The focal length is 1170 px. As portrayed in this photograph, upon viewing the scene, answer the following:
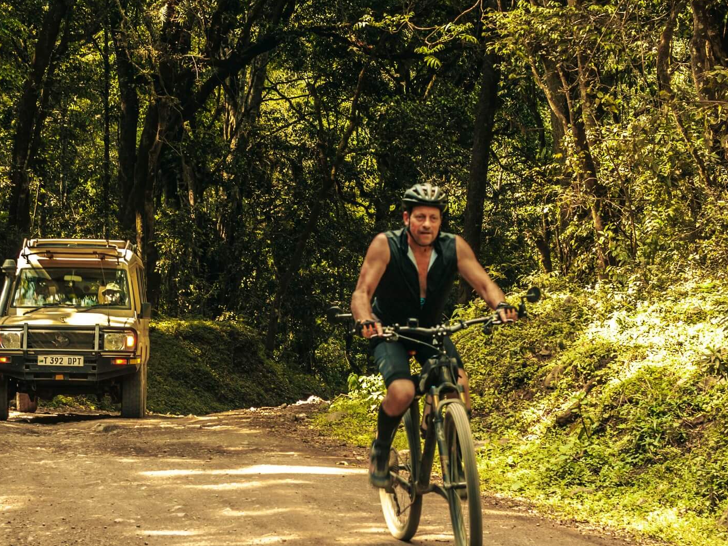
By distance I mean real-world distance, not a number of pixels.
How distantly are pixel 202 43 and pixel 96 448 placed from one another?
16574 mm

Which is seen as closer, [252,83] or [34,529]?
[34,529]

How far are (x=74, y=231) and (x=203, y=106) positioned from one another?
678 cm

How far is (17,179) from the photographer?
29858mm

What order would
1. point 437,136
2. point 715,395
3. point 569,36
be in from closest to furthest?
point 715,395 < point 569,36 < point 437,136

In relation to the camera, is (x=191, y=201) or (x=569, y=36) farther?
(x=191, y=201)

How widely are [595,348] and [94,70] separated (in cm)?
2671

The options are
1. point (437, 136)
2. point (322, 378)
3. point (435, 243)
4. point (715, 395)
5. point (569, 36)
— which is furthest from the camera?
point (322, 378)

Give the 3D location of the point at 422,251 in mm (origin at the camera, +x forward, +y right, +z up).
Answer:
(6850, 342, 126)

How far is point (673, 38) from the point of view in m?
15.4

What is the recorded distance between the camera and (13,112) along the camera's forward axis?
32.2 metres

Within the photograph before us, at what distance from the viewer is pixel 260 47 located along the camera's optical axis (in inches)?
1143

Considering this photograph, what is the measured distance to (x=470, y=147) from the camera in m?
27.4

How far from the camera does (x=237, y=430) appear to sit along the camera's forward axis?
14.8 metres

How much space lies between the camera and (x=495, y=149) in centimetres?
3072

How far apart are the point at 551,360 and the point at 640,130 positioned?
2.81m

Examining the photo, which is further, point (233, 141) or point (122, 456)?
point (233, 141)

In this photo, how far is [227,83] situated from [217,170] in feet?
7.74

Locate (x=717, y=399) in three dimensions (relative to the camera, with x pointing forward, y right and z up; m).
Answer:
(9.72, 2.94, -1.05)

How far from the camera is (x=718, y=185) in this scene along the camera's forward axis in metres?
13.1

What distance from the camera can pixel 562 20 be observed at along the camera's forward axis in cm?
1451

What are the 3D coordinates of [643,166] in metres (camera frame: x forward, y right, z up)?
(13.53, 3.21, 1.22)

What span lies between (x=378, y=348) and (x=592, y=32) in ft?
28.3
